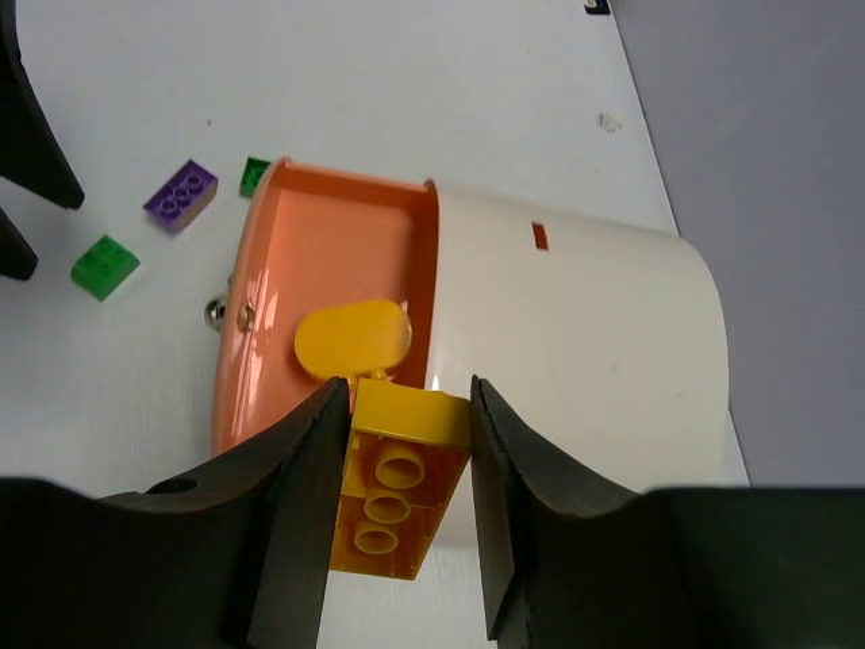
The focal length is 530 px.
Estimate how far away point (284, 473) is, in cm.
8.3
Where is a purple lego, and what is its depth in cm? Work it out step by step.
Pixel: (181, 199)
Edges: (159, 222), (207, 172)
Apparent size = √((207 - 159)² + (222 - 172)²) = 69 px
True size ≈ 6.3 cm
Distance = focal length × true size / apparent size = 530 × 6.3 / 69 = 48.4 cm
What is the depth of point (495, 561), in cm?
8.9
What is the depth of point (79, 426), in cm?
43.0
